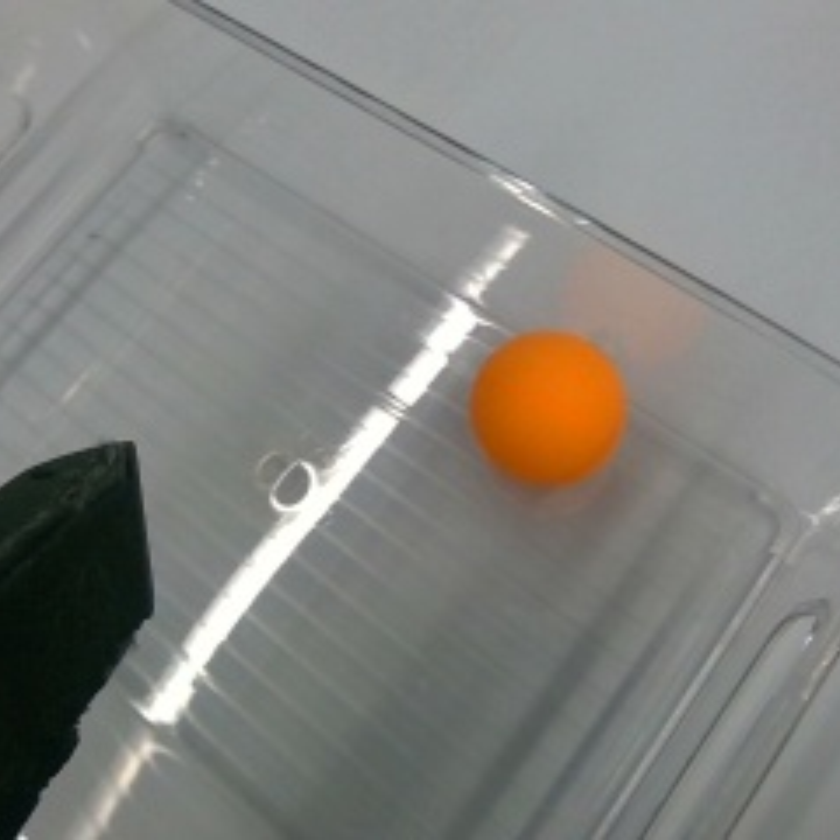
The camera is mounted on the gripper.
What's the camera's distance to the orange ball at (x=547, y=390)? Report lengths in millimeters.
That's 187 mm.
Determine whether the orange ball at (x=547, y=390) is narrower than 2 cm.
nope
